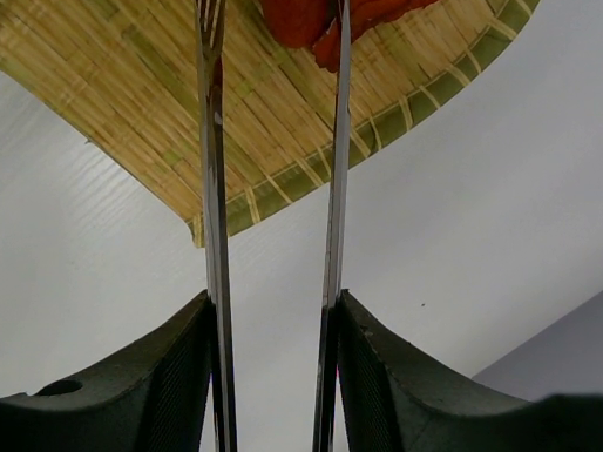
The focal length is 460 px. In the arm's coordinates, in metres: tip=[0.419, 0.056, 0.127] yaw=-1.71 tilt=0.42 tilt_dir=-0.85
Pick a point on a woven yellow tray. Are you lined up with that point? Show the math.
Woven yellow tray: pixel (87, 24)
Spot straight below the gripper: (226, 186)
Offset right in the image ~ -0.048 m
Offset up in the image ~ 0.071 m
Image right, in the arm's axes = (cos(yaw), sin(yaw)) = (cos(-1.71), sin(-1.71)) = (-0.139, -0.990)
Image up, in the arm's axes = (-sin(yaw), cos(yaw)) = (0.990, -0.139)
Move = offset right * image right + offset up * image up = -0.048 * (-0.139, -0.990) + 0.071 * (0.990, -0.139) = (0.077, 0.038) m
Goal = tip + move = (0.419, 0.056) + (0.077, 0.038) = (0.496, 0.094) m
Length of the move = sqrt(0.077**2 + 0.038**2) = 0.086 m
Lined up (within 0.02 m)? 0.086 >= 0.02, so no
